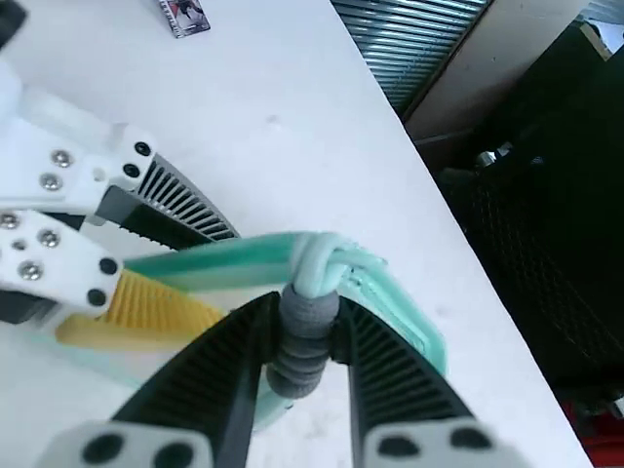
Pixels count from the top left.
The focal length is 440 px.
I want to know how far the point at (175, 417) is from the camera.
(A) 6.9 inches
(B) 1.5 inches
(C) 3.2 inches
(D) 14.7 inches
(C) 3.2 inches
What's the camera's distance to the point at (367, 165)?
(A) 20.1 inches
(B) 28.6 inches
(A) 20.1 inches
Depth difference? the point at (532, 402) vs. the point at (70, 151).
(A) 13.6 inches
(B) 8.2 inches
(A) 13.6 inches
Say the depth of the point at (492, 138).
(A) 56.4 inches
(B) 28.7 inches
(A) 56.4 inches
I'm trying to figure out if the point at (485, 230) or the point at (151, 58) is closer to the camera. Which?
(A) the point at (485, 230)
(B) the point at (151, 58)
(B) the point at (151, 58)
